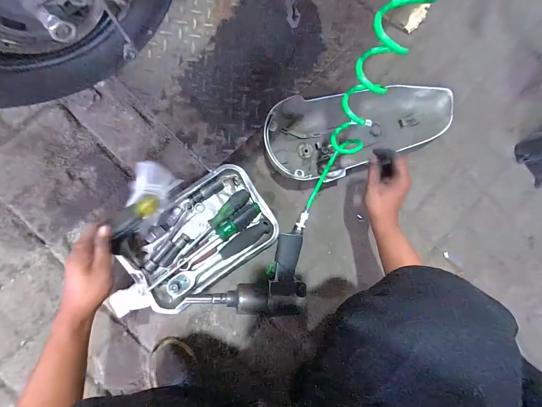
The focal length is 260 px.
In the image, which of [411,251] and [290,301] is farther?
[290,301]

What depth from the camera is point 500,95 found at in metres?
0.696

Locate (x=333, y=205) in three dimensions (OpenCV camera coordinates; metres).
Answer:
(0.153, 0.004, 0.642)

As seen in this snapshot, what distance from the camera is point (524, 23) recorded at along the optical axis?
66.6 centimetres

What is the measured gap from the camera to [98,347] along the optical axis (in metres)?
0.528

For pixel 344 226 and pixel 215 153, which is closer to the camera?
pixel 215 153

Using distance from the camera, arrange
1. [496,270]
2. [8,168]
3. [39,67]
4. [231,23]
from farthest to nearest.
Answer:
[496,270] > [231,23] > [8,168] > [39,67]

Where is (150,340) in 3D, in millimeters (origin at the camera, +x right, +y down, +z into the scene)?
(-253, 287, 551)

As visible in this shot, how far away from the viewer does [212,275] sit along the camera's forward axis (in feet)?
1.837

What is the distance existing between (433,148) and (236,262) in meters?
0.556

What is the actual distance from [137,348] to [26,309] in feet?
0.734

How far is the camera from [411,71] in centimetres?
65.8

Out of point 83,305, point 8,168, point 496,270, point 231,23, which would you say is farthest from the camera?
point 496,270

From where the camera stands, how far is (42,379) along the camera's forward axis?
32.5 centimetres

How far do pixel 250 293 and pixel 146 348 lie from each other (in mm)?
251

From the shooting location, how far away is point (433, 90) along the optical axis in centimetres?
63.1

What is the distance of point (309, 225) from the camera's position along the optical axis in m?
0.640

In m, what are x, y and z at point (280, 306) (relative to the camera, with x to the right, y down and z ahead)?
(0.020, 0.207, 0.528)

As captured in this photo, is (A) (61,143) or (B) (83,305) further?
(A) (61,143)

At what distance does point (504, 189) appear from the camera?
2.246ft

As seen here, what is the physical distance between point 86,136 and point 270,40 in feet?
1.525

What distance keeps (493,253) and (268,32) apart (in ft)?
2.845

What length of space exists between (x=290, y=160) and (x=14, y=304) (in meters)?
0.629
